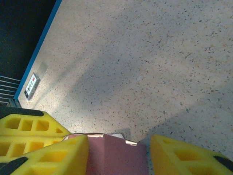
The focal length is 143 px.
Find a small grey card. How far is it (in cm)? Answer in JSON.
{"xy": [31, 87], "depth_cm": 47.9}
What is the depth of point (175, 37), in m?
0.224
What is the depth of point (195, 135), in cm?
17.8
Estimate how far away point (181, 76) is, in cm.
20.5
